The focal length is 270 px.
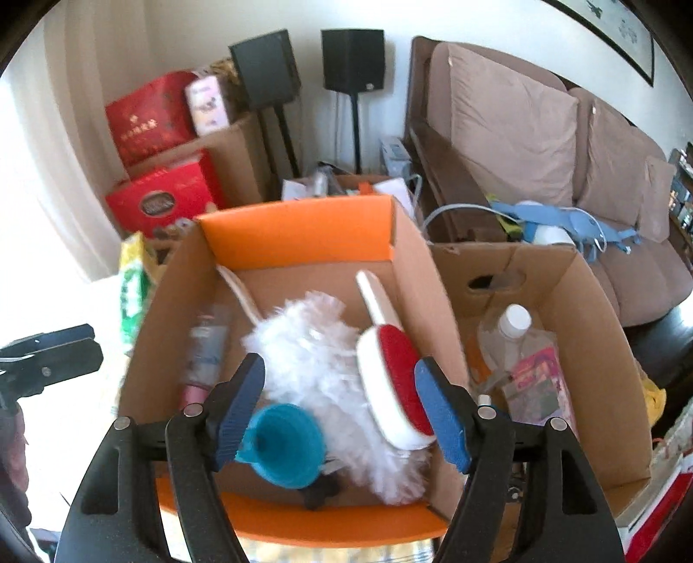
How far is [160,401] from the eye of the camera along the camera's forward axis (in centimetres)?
19.5

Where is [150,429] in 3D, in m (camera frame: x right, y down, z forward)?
(-0.062, 0.046, 0.062)

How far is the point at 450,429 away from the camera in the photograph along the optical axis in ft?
0.23

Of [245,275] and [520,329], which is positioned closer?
[520,329]

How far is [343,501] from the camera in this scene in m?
0.17

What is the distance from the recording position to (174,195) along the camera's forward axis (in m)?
0.55

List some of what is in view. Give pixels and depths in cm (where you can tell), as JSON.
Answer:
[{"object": "brown sofa", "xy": [542, 143], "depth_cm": 57.0}, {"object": "clear bottle", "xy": [511, 334]}, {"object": "blue funnel", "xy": [284, 446], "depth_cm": 16.1}]

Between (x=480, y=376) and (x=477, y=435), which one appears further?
(x=480, y=376)

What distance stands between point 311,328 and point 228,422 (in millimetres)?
147

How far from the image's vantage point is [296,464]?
15.7 cm

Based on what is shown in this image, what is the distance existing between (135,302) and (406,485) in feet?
1.13

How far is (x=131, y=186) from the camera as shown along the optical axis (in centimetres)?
49.6

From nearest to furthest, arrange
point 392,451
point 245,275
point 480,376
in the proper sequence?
1. point 392,451
2. point 480,376
3. point 245,275

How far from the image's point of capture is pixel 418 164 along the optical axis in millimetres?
723

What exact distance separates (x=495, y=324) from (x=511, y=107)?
0.74 m

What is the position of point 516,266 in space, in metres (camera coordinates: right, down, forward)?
(0.231, -0.028, 0.292)

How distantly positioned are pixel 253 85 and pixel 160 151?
0.30m

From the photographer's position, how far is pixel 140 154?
0.51 m
